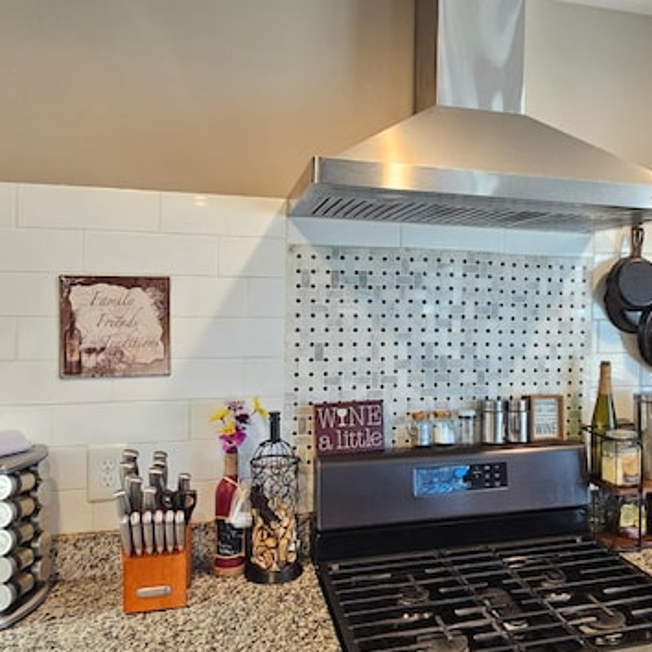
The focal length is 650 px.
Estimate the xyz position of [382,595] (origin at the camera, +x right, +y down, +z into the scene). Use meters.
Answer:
(0.13, 0.60, 1.47)

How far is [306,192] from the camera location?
1.32m

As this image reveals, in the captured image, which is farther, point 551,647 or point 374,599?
point 374,599

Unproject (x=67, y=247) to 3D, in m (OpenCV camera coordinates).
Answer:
(-0.59, -0.19, 1.60)

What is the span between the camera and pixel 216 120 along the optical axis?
167cm

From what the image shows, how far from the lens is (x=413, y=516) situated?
166 cm

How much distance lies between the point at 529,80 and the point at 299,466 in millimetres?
1258

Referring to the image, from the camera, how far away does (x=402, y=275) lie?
1.74m

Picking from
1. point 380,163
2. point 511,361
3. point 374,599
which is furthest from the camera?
point 511,361

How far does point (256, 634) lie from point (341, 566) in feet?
1.12

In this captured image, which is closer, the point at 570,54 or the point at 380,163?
the point at 380,163

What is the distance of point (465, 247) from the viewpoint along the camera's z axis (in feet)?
5.77

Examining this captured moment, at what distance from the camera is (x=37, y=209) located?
1587 millimetres

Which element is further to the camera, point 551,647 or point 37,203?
point 37,203

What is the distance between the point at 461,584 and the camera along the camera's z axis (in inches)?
59.2

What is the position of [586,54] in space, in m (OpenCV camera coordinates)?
(0.78, -0.82, 1.82)

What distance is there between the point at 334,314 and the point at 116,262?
1.76 ft

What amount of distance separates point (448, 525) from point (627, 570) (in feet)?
1.48

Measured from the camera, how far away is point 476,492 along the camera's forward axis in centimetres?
169

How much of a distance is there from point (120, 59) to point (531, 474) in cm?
148

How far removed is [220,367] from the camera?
5.48ft

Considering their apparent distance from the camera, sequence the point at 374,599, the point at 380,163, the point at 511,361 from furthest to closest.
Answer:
1. the point at 511,361
2. the point at 374,599
3. the point at 380,163

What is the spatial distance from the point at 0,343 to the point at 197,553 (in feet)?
2.20
